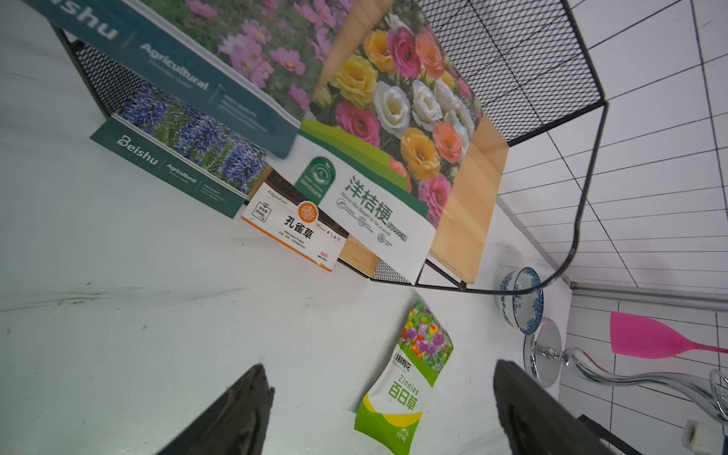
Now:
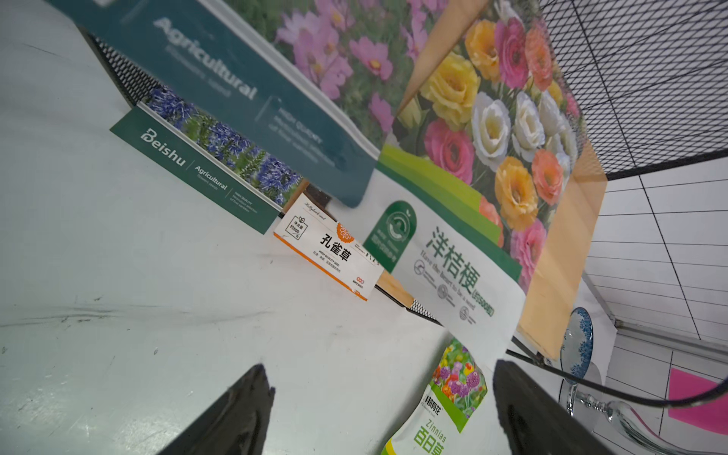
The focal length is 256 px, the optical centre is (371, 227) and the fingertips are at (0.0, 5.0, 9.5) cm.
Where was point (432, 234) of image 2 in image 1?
[349, 181]
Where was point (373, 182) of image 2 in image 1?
[297, 143]
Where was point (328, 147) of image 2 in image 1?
[260, 119]
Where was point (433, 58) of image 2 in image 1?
[339, 59]
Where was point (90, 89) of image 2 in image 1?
[71, 107]
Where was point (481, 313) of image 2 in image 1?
[396, 238]
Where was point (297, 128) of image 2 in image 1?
[238, 107]
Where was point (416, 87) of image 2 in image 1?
[326, 79]
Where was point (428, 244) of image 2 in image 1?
[347, 188]
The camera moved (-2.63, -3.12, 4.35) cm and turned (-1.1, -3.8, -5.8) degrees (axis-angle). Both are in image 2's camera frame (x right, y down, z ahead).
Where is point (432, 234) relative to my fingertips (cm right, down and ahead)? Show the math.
Match in image 1: (349, 181)
Lens distortion: small
Corrected for the turn = (349, 181) rotated by (1.1, 3.8, 5.8) degrees = (371, 175)
Shift in x = 371 - 432 = -61 px
Pixels from centre = 371 - 371 = 0 px
Depth = (focal length · move right - pixels from centre · move ahead) / shift = (256 · (-2.63) - 0 · 4.35) / (-61) = (-673.28 - 0) / (-61) = -673.28 / (-61) = 11.0 cm
Right of the camera = (x - centre x) · depth / focal length = (432 - 371) · 11.0 / 256 = 2.6 cm
Down from the camera = (y - centre y) · depth / focal length = (234 - 227) · 11.0 / 256 = 0.3 cm
Offset = (right, down, depth) - fingertips = (2.6, 0.3, 11.0) - (0.0, 5.0, 9.5) = (2.6, -4.7, 1.5) cm
Between the fingers? no
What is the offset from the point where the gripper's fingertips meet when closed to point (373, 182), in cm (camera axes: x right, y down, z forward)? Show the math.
Match in image 1: (297, 143)
Lens distortion: small
Corrected for the turn = (297, 143) rotated by (1.1, 3.8, 5.8) degrees = (324, 133)
Shift in x = 324 - 373 = -49 px
Pixels from centre = 324 - 371 = -47 px
Depth = (focal length · move right - pixels from centre · move ahead) / shift = (256 · (-2.63) - (-47) · 4.35) / (-49) = (-673.28 - (-204.45)) / (-49) = -468.83 / (-49) = 9.6 cm
Right of the camera = (x - centre x) · depth / focal length = (373 - 371) · 9.6 / 256 = 0.1 cm
Down from the camera = (y - centre y) · depth / focal length = (182 - 227) · 9.6 / 256 = -1.7 cm
Offset = (right, down, depth) - fingertips = (0.1, -1.7, 9.6) - (0.0, 5.0, 9.5) = (0.1, -6.7, 0.1) cm
Between the fingers? no
